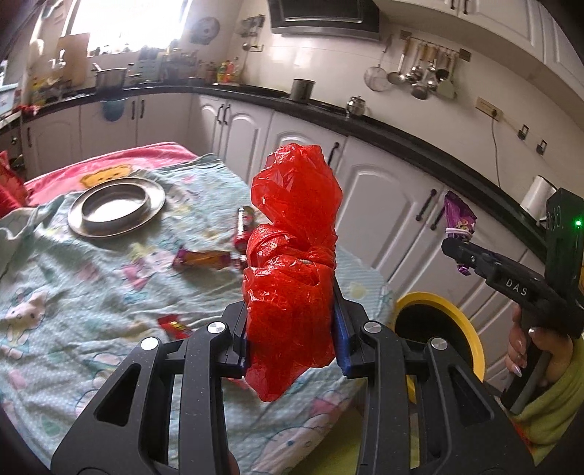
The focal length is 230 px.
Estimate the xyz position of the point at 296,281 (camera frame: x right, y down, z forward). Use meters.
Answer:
(0.002, 0.020, 0.091)

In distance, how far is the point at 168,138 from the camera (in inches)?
52.66

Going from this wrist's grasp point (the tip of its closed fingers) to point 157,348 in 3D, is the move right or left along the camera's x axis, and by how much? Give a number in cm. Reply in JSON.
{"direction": "left", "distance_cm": 4.6}

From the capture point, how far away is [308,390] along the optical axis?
18.4 centimetres

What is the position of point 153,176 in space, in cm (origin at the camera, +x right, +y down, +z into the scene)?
(-29.2, -11.8, 40.0)

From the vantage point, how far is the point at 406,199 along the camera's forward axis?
70.6 centimetres

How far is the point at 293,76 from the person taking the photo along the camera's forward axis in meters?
1.38

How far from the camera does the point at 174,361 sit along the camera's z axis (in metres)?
0.06

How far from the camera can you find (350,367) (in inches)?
2.47

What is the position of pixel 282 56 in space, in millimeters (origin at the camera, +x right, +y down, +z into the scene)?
(-74, -1374, 1360)

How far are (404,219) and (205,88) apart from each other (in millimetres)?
1375

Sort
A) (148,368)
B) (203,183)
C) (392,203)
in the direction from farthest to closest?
1. (392,203)
2. (203,183)
3. (148,368)

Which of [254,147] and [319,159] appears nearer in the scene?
[319,159]

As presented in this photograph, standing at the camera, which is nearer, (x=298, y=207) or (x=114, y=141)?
(x=298, y=207)

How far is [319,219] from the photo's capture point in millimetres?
122

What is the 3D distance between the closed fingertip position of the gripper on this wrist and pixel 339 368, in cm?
15.0

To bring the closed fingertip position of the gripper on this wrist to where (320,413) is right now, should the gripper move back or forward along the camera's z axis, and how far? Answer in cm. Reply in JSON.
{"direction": "forward", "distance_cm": 3.6}

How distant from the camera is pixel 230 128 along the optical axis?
1.16 m

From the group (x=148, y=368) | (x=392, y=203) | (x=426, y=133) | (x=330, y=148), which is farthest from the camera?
(x=426, y=133)

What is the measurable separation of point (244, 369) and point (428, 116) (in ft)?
4.47

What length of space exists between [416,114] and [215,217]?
3.994 ft

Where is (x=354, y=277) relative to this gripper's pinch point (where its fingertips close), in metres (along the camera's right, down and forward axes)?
(0.100, 0.037, 0.215)

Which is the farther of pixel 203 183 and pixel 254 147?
pixel 254 147

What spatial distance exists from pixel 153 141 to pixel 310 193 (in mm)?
1612

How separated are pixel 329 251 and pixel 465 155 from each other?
1.27 metres

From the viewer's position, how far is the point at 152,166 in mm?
483

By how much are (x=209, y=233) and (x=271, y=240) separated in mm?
259
